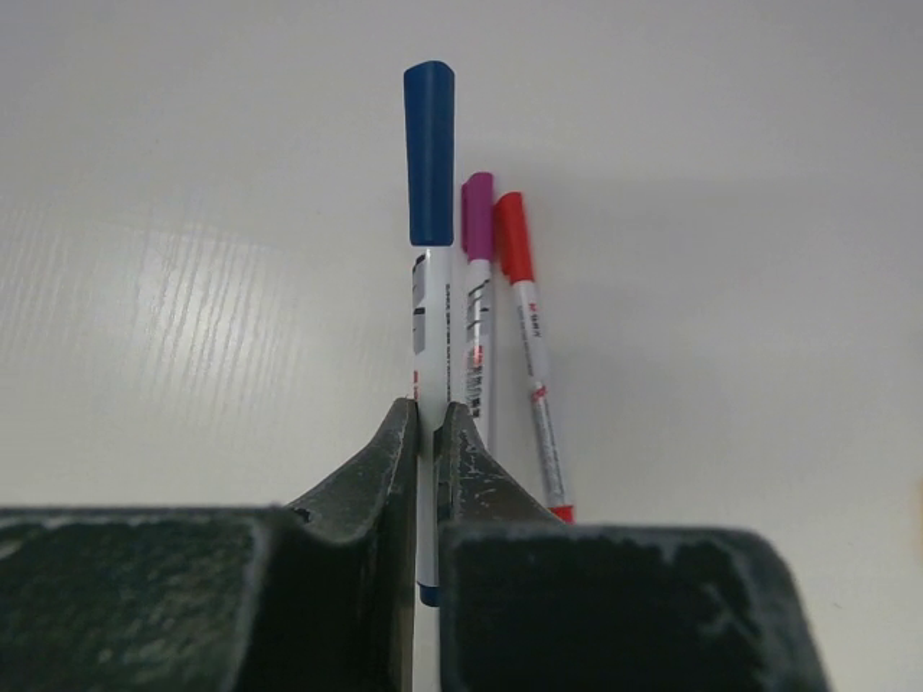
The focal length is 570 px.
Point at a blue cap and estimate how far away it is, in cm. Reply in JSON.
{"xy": [427, 82], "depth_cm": 12.8}
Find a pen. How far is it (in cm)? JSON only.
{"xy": [514, 248], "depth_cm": 24.2}
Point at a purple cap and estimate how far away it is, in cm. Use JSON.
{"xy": [479, 188], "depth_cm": 24.6}
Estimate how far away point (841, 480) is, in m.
0.24
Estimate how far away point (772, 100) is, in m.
0.29
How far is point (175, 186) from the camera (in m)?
0.24
